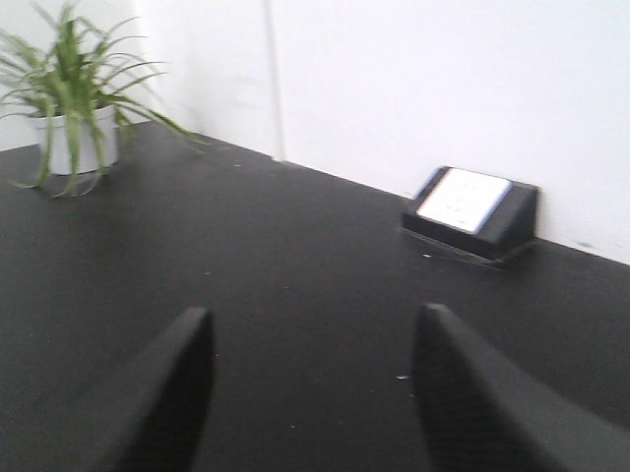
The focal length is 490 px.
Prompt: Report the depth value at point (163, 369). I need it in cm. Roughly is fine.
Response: around 9cm

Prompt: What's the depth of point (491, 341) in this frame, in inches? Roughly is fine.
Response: around 18in

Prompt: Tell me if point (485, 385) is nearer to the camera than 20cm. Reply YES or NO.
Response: YES

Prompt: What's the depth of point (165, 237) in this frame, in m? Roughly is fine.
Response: around 0.72m

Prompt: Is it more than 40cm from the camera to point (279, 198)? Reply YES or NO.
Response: YES

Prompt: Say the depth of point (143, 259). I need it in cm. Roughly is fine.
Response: around 66cm

